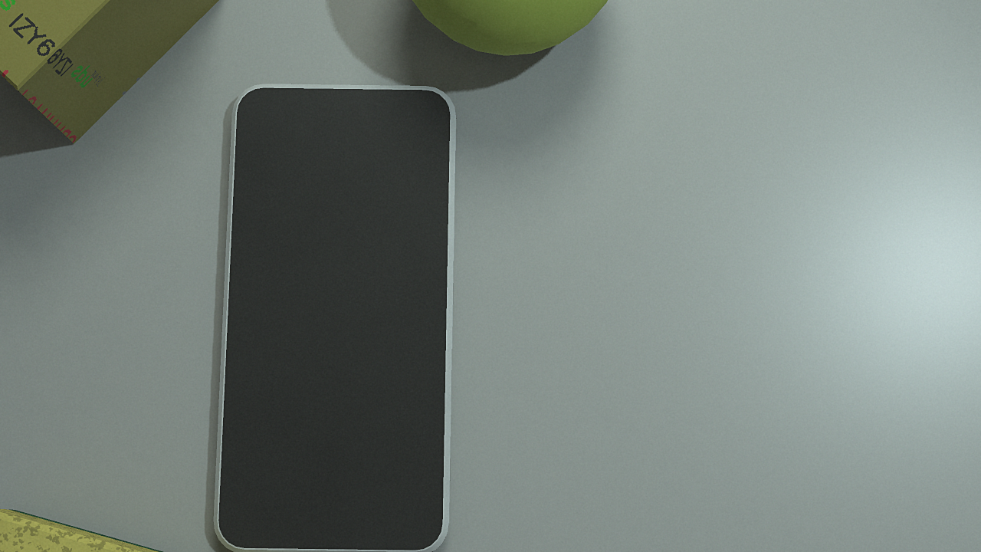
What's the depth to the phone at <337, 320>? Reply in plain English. Around 48.9 cm.
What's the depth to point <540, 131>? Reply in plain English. Around 50.9 cm.
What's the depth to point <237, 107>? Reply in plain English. Around 50.2 cm.
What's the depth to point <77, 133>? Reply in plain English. Around 50.3 cm.
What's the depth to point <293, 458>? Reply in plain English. Around 48.0 cm.
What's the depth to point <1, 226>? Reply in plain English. Around 50.2 cm.
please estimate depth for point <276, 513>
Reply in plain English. Maybe 47.7 cm.
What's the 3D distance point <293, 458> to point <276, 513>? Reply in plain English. About 1.9 cm apart.
